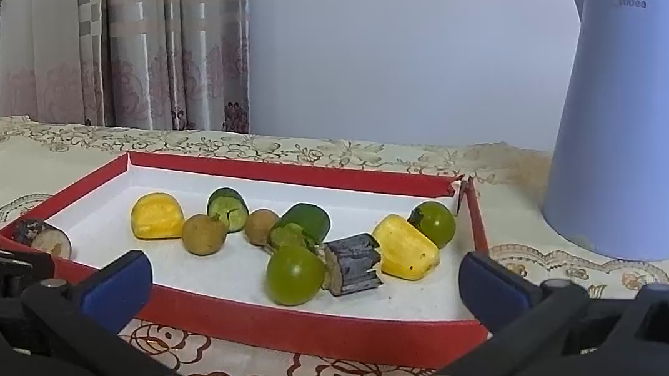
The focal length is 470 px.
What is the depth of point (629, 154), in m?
0.292
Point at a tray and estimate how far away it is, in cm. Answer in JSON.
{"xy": [418, 325], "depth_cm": 20.1}
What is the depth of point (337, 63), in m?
1.193
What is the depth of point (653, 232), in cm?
28.8
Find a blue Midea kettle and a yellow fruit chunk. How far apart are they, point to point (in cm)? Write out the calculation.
Blue Midea kettle: at (633, 175), depth ≈ 29.1 cm
Yellow fruit chunk: at (407, 252), depth ≈ 28.8 cm
Difference in the image plane ≈ 19.0 cm
Depth difference = 29.1 − 28.8 = 0.3 cm
Distance = √(difference in the image plane² + depth difference²) = √(19.0² + 0.3²) = 19.0 cm
